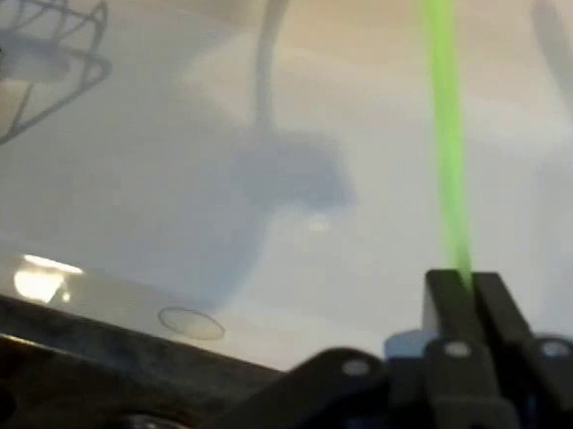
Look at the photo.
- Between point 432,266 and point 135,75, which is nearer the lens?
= point 432,266
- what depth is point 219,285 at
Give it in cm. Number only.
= 33
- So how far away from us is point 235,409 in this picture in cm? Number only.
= 11
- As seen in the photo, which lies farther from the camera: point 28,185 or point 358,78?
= point 358,78
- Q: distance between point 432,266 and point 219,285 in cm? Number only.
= 11
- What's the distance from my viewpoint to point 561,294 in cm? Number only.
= 35
